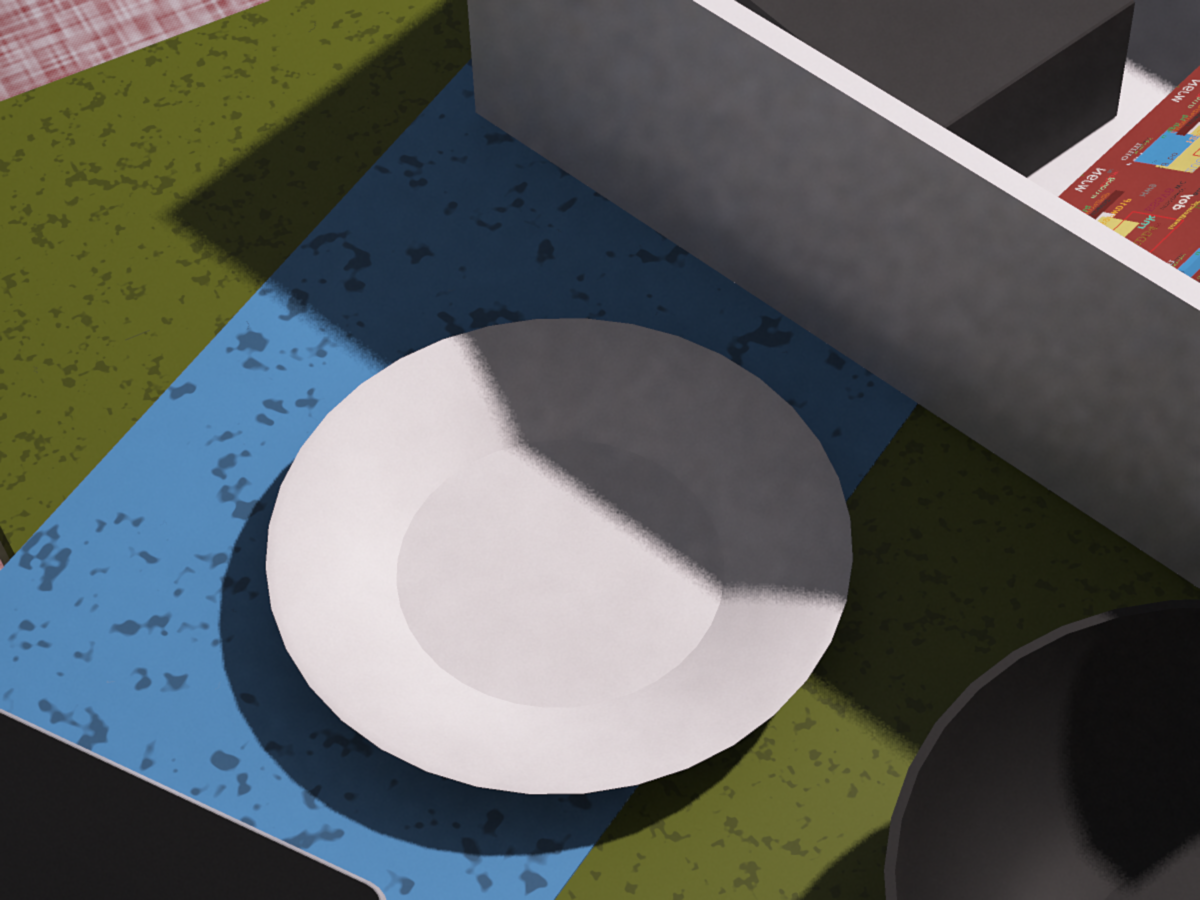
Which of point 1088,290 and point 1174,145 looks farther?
point 1174,145

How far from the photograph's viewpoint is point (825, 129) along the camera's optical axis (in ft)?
3.16

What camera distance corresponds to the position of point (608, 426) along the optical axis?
1011mm

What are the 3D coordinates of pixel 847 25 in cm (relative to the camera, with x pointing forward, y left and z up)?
(104.5, -8.3, 14.3)

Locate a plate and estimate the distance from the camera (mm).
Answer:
[559,556], 982 mm

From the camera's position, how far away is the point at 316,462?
39.00 inches

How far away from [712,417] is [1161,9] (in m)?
0.26

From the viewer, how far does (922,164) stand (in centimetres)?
93.8

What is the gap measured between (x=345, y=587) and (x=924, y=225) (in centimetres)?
21.2

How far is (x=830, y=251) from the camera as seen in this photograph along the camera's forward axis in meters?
1.00

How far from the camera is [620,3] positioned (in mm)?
998

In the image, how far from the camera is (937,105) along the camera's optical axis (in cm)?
102.2

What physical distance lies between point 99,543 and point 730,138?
24.1cm

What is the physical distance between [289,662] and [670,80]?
22.4 centimetres

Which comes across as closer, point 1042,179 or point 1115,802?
point 1115,802

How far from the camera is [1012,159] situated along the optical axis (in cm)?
106.2

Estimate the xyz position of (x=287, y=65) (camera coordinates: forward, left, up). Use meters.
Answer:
(1.125, 0.113, 0.139)

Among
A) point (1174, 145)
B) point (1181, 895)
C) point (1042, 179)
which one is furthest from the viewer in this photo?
point (1042, 179)
